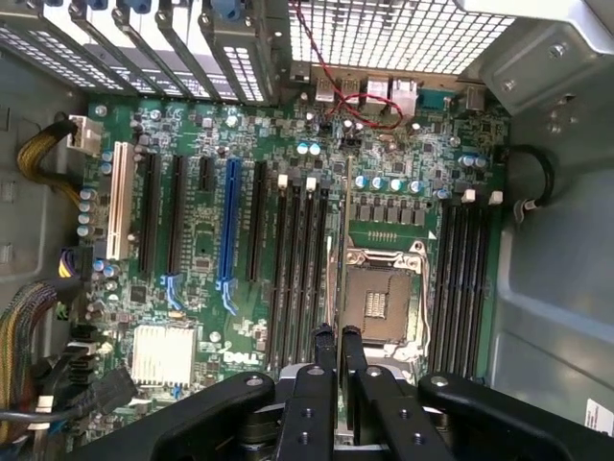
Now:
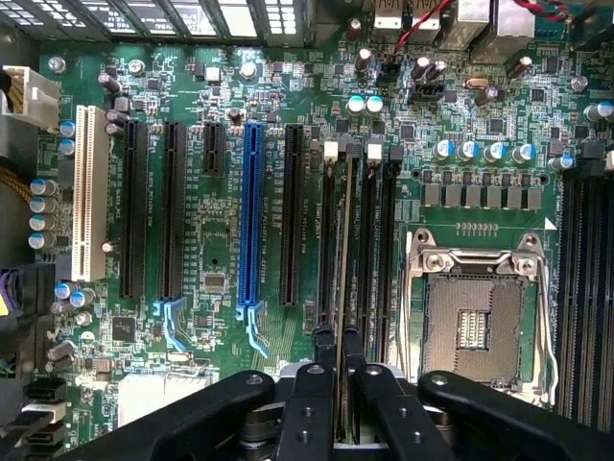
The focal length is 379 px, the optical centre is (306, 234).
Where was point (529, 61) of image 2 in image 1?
[417, 127]
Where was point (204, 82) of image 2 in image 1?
[201, 127]
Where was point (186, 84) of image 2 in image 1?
[189, 128]
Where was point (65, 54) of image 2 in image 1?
[106, 103]
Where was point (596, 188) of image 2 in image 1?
[464, 212]
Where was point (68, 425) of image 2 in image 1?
[97, 358]
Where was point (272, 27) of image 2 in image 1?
[247, 95]
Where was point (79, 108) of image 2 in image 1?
[116, 143]
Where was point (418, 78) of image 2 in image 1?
[347, 132]
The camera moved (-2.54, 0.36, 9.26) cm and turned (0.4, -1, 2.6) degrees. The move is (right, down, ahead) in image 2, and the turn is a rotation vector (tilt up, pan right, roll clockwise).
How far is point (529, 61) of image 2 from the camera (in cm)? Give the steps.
Same point in image 1: (417, 127)
Lens distortion: small
With the camera's turn undone = (417, 127) rotated by (-0.4, 1, -2.6) degrees = (419, 124)
Disparity in x = 419 - 529 = -110 px
Pixels from centre = 419 - 306 = 113 px
Depth = (focal length × move right - pixels from centre × move ahead) / disparity = (379 × (-2.54) - 113 × 9.26) / (-110) = (-962.66 - 1046.38) / (-110) = -2009.04 / (-110) = 18.3 cm
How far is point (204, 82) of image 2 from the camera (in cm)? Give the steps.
Same point in image 1: (201, 127)
Lens distortion: small
With the camera's turn undone = (201, 127) rotated by (-0.4, 1, -2.6) degrees = (204, 135)
Disparity in y = 135 - 82 = 53 px
Pixels from centre = 135 - 234 = -99 px
Depth = (focal length × move down - pixels from centre × move ahead) / disparity = (379 × 0.36 - (-99) × 9.26) / 53 = (136.44 - (-916.74)) / 53 = 1053.18 / 53 = 19.9 cm
